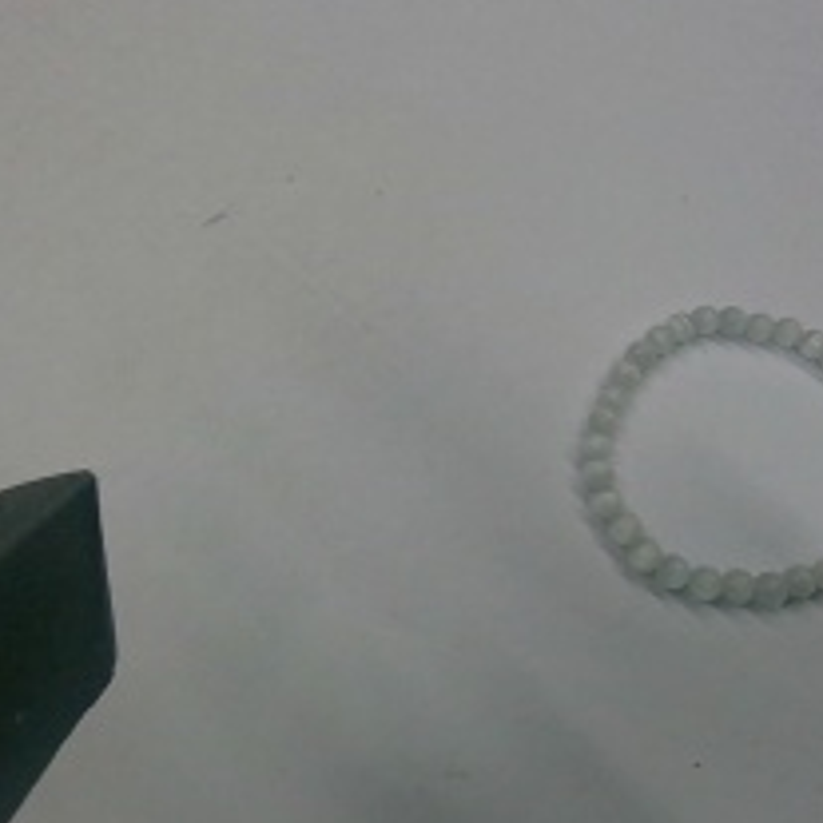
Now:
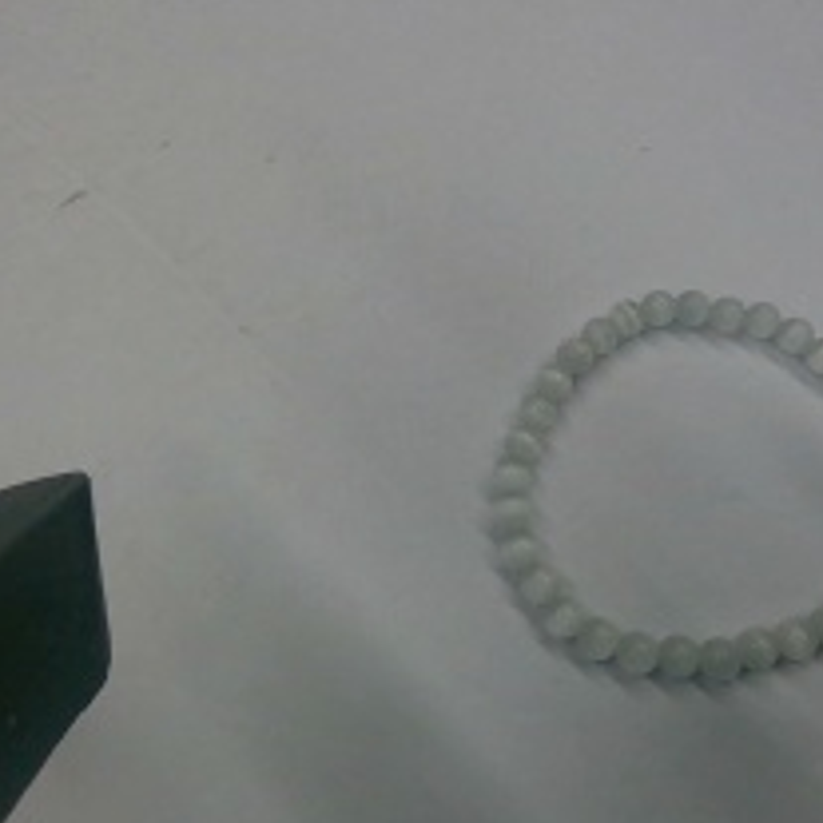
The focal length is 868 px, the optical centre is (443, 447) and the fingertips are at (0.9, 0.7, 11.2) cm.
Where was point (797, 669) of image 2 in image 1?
out of view
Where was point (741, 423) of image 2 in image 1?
[774, 410]
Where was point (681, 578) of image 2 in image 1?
[735, 527]
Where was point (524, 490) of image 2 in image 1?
[607, 455]
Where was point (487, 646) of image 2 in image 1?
[580, 578]
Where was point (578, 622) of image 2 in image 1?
[656, 558]
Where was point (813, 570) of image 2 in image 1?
out of view
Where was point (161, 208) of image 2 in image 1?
[290, 229]
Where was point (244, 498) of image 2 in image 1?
[373, 460]
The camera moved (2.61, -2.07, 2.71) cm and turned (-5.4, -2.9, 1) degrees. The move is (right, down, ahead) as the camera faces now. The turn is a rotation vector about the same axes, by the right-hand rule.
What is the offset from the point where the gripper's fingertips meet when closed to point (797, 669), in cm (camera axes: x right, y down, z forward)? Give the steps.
In image 1: out of view, so can't triangulate
Estimated depth ≈ 12.5 cm
Right of the camera = (x - centre x) × depth / focal length = (797 - 443) × 12.5 / 868 = 5.1 cm
Down from the camera = (y - centre y) × depth / focal length = (669 - 447) × 12.5 / 868 = 3.2 cm
From the fingertips = (right, down, depth) - fingertips = (5.1, 3.2, 12.5) - (0.9, 0.7, 11.2) = (4.2, 2.5, 1.3) cm
Would closing now pinch that exact spot? no
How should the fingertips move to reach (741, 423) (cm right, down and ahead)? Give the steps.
In image 1: (774, 410)
Lens distortion: small
Corrected for the turn = (774, 410) rotated by (5.4, 2.9, -1) degrees = (827, 319)
Disparity in y = 319 - 423 = -104 px
Pixels from centre = 319 - 447 = -128 px
Depth = (focal length × move down - pixels from centre × move ahead) / disparity = (868 × (-2.07) - (-128) × 2.71) / (-104) = (-1796.76 - (-346.88)) / (-104) = -1449.88 / (-104) = 13.9 cm
Right of the camera = (x - centre x) × depth / focal length = (741 - 443) × 13.9 / 868 = 4.8 cm
Down from the camera = (y - centre y) × depth / focal length = (423 - 447) × 13.9 / 868 = -0.4 cm
From the fingertips = (right, down, depth) - fingertips = (4.8, -0.4, 13.9) - (0.9, 0.7, 11.2) = (3.9, -1.1, 2.7) cm
Would closing now pinch that exact spot? no
